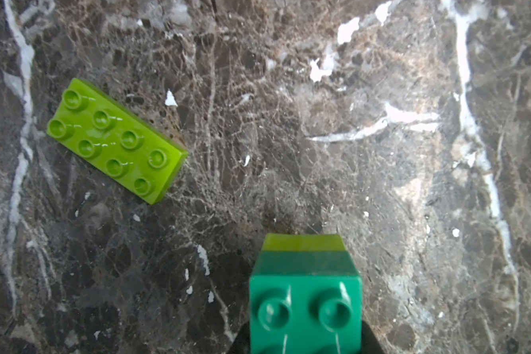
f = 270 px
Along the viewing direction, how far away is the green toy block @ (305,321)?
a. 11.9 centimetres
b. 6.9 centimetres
b.

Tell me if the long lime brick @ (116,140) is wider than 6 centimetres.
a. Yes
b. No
b.

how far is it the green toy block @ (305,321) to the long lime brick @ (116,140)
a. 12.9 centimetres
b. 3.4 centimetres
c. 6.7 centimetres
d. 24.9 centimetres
a.

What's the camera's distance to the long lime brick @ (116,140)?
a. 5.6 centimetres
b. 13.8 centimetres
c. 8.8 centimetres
b.

